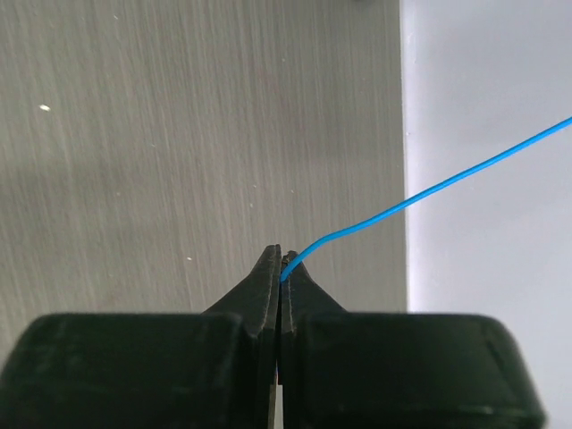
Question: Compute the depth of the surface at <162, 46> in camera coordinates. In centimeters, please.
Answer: 31.4

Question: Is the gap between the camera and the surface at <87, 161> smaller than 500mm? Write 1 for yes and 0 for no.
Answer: 1

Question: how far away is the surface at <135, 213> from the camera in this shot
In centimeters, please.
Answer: 30.8

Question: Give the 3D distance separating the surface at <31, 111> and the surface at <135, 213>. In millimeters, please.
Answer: 107

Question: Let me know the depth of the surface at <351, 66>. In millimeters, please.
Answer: 493

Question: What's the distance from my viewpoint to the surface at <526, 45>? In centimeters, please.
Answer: 48.4

